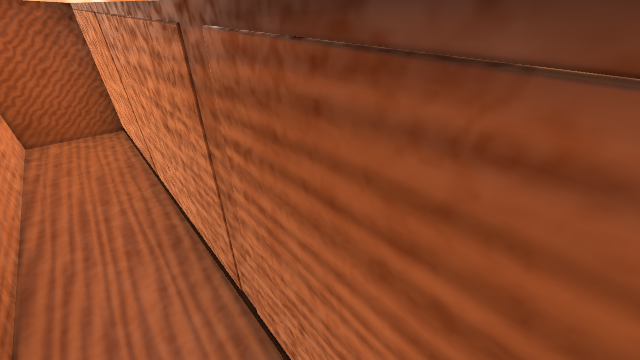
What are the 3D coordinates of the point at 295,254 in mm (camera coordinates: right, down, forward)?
(-40, 121, 391)

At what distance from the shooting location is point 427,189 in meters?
0.177

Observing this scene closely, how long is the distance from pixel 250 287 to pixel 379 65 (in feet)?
2.431

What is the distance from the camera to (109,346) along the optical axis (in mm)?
715

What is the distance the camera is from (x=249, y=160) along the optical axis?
1.274 feet

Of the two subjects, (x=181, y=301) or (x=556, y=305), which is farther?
(x=181, y=301)

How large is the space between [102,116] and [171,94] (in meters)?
1.859

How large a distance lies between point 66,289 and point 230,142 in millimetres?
971

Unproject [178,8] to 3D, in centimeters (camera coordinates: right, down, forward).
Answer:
(-22.8, -27.6, 38.7)

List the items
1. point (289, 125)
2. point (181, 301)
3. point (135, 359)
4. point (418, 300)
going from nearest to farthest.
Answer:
point (418, 300) < point (289, 125) < point (135, 359) < point (181, 301)

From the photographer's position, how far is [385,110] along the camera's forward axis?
179 mm

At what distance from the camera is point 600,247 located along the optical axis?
0.120 metres

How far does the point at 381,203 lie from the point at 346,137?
67 millimetres

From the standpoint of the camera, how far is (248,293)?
2.579 feet

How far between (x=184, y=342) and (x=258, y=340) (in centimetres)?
22.2

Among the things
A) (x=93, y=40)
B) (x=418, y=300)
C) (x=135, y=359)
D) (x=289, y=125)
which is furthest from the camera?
(x=93, y=40)

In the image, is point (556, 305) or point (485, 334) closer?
point (556, 305)

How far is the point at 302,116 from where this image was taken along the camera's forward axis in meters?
0.251

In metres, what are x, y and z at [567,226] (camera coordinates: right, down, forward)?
(0.130, 0.024, 0.126)

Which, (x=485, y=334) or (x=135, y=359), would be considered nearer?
(x=485, y=334)

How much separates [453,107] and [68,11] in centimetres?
240.4

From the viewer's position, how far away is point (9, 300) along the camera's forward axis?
2.575 ft

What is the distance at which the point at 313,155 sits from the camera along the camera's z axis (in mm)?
262
